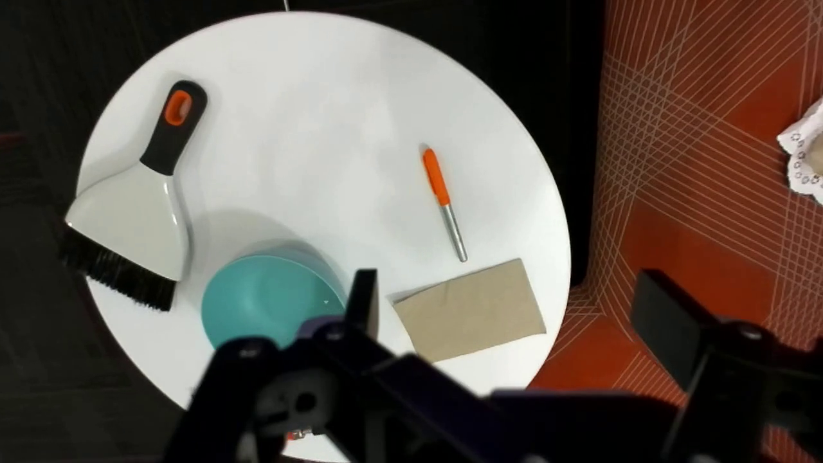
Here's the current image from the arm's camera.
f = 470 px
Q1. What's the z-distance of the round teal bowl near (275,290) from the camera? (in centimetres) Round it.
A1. 59 centimetres

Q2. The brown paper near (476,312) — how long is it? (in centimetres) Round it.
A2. 17 centimetres

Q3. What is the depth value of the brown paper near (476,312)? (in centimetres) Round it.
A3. 60 centimetres

